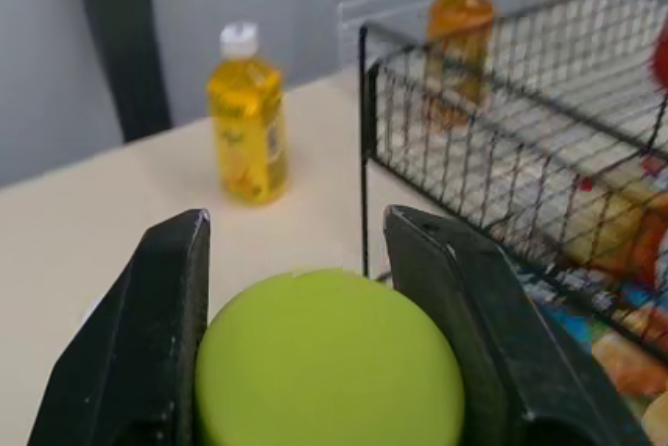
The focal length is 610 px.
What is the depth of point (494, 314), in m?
0.07
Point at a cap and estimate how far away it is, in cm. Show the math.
Pixel: (329, 409)
Edge pixels: (196, 405), (463, 405)
Apparent size = 463 − 196 = 267 px
Actual size ≈ 2.9 cm
Depth = focal length × actual size ÷ apparent size = 610 × 2.9 ÷ 267 = 6.6 cm
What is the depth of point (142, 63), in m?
0.77
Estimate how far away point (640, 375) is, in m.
0.28
